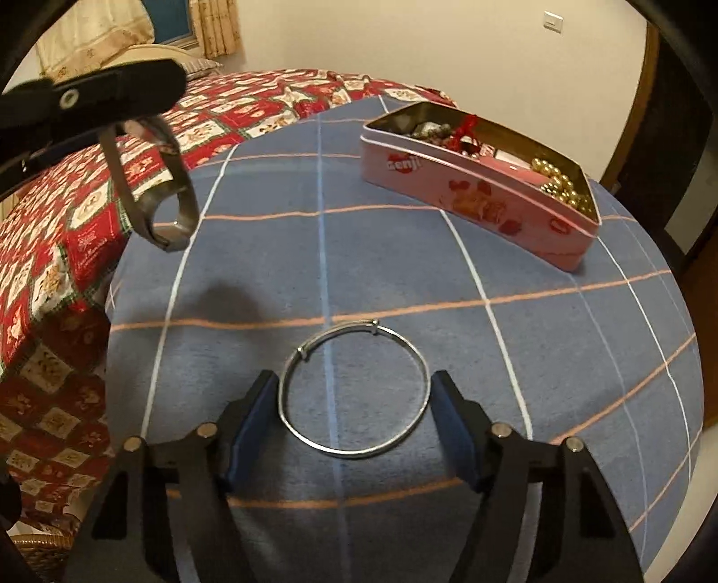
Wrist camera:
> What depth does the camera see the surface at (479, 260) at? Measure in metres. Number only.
0.165
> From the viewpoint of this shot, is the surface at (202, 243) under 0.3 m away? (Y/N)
Y
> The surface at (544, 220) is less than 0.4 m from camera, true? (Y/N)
Y
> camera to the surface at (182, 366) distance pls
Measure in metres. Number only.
0.117
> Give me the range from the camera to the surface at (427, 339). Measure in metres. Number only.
0.134
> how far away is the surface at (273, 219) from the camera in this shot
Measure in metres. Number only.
0.182
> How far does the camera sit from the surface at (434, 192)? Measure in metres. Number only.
0.188
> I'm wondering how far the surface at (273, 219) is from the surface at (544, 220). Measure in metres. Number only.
0.191
